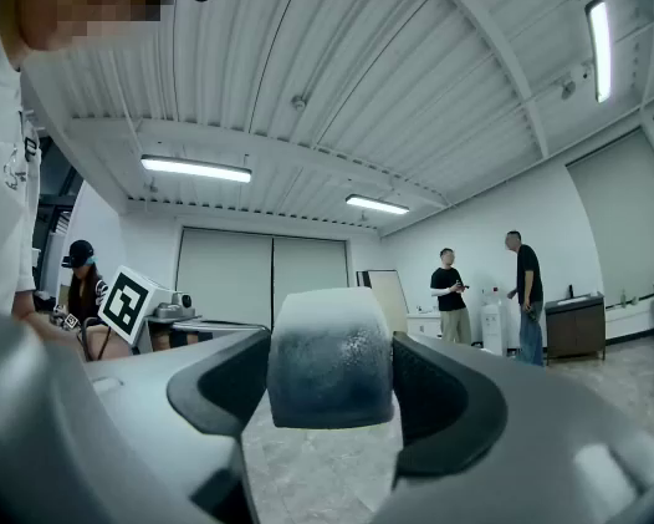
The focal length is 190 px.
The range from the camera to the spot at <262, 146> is 5.6 ft.
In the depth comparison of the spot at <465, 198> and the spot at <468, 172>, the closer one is the spot at <468, 172>.
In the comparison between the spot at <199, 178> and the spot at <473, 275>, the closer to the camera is the spot at <199, 178>.
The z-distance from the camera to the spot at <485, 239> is 9.0 ft.
